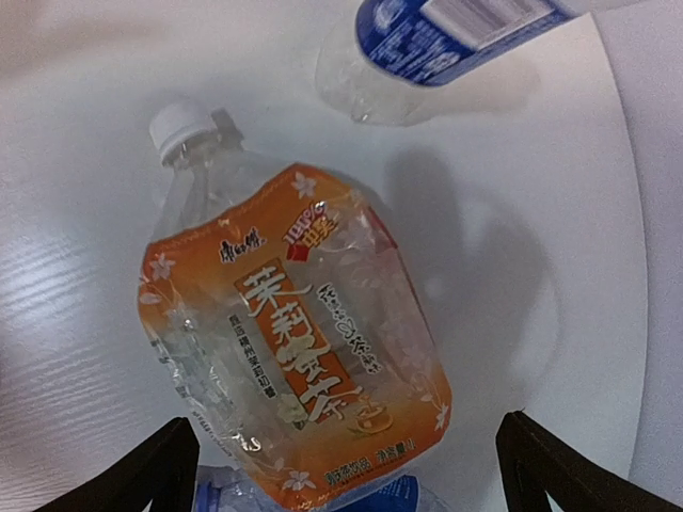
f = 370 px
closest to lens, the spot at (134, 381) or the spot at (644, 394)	the spot at (134, 381)
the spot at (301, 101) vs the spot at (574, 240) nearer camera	the spot at (301, 101)
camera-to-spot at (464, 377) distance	0.24 meters
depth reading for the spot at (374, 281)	0.15 meters
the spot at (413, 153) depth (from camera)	0.22 meters
